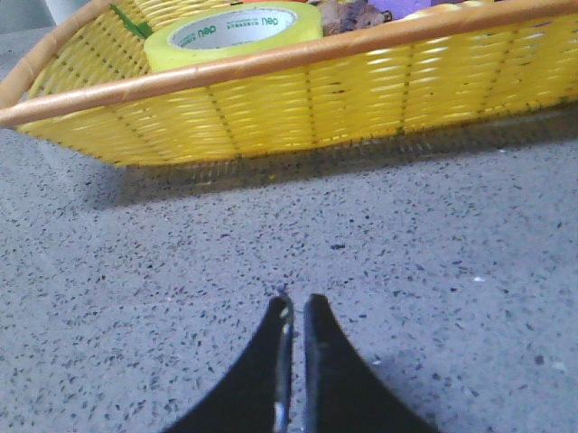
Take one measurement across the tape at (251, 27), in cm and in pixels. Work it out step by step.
Real span ≈ 10.6 cm
Edges: (145, 48), (319, 14)
Apparent span = √((319 - 145)² + (48 - 14)²) = 177 px
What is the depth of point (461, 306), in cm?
16.0
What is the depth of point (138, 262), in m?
0.205
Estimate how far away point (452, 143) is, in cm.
23.8
